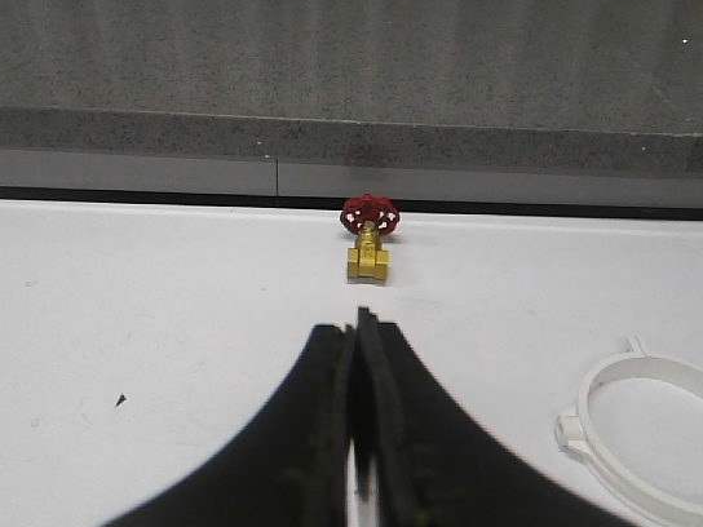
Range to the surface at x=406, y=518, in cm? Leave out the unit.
6.8
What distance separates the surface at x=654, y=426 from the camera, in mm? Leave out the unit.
432
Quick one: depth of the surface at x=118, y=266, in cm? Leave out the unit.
53.3
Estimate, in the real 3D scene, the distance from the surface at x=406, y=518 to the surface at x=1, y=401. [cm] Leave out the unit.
43.3
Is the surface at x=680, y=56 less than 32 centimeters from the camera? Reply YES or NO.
NO
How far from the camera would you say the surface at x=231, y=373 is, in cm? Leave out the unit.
45.0
